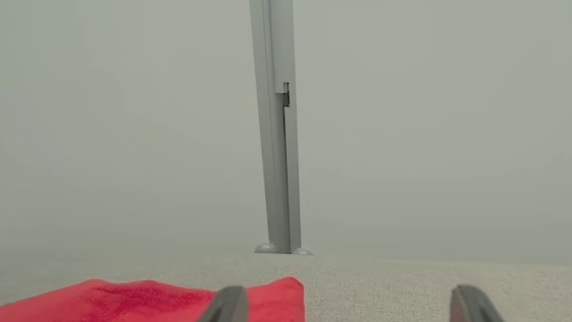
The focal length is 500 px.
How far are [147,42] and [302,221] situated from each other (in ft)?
1.161

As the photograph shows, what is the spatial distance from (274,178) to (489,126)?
34.0 cm

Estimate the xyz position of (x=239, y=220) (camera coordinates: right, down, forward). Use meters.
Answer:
(-0.080, 0.101, 0.855)

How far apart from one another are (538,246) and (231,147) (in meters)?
0.511

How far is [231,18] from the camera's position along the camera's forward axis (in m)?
0.777

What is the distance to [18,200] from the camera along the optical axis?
92.1 cm

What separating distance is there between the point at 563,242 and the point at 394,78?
1.200 feet

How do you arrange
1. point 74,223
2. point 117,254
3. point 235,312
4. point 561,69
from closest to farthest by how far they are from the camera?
point 235,312 < point 117,254 < point 561,69 < point 74,223

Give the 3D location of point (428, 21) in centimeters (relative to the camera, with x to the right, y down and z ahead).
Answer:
(19.4, -18.8, 70.9)

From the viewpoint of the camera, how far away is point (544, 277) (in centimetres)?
42.3

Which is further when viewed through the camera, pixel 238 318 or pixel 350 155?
pixel 350 155

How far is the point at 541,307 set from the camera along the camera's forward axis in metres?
0.365

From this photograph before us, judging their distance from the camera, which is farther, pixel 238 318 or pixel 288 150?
pixel 288 150

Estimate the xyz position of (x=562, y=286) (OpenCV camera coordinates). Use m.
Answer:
(0.241, 0.107, 0.405)

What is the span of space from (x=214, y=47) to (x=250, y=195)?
0.759 ft

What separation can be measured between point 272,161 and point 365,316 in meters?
0.481

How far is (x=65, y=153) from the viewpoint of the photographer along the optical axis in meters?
0.881

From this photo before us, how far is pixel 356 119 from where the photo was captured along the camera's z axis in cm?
75.9

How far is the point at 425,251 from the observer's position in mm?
783

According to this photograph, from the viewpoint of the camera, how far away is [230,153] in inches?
32.58

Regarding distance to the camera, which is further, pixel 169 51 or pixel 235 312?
pixel 169 51

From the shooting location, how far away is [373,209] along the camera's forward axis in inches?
30.94

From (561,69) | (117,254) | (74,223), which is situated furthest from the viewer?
(74,223)
